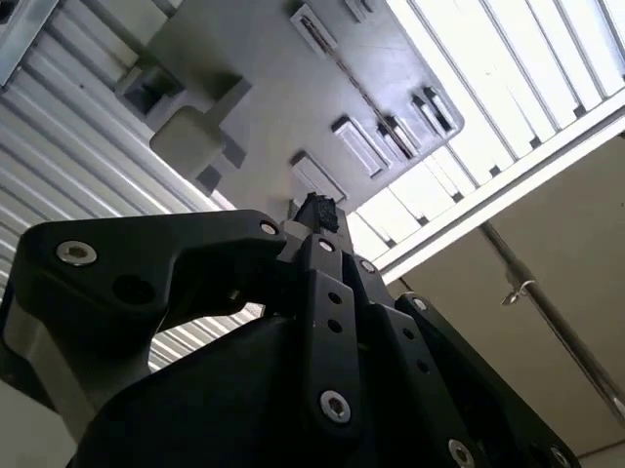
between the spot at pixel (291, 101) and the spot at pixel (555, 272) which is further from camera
the spot at pixel (555, 272)

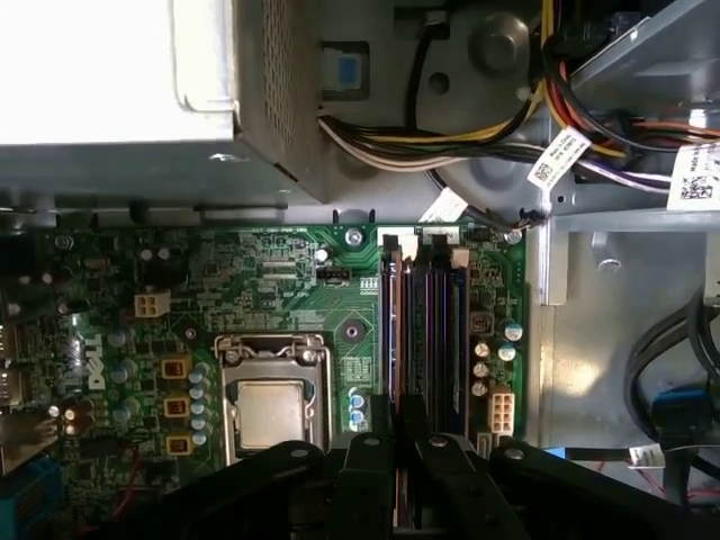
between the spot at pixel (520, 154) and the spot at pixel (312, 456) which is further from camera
the spot at pixel (520, 154)

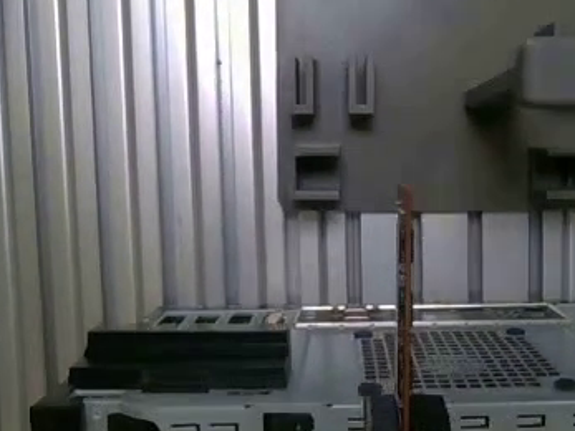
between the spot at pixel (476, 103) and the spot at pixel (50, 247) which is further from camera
the spot at pixel (50, 247)

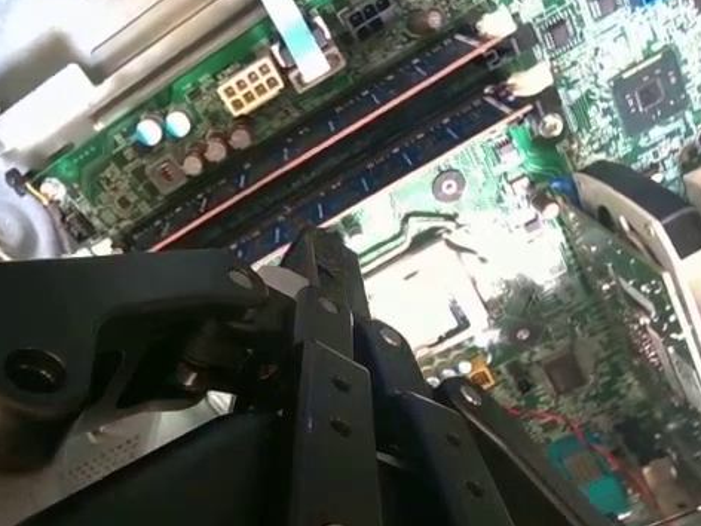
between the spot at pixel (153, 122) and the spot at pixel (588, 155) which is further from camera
the spot at pixel (588, 155)

